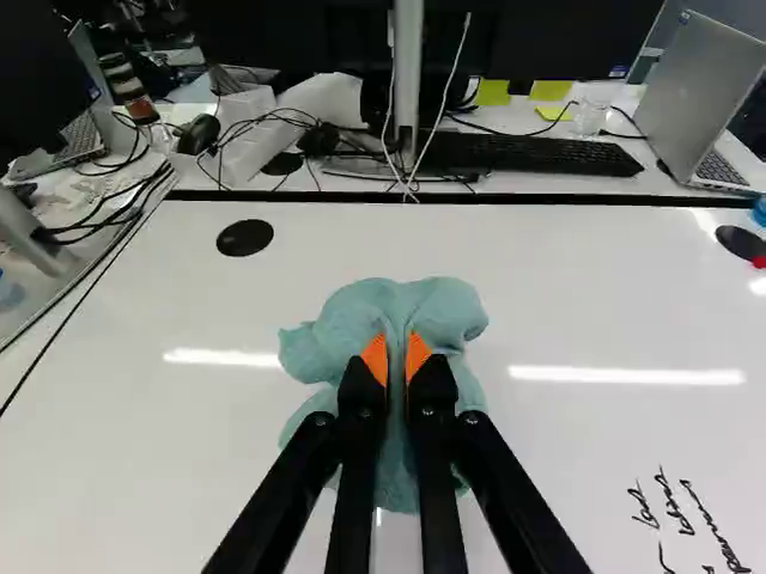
The distance from the laptop to the green towel is 743 mm.
From the image, the width of the round black disc is estimated at 92 mm.
Comparing the green towel and the laptop, the smaller distance from the camera belongs to the green towel.
The round black disc lies at roughly 463 mm from the camera.
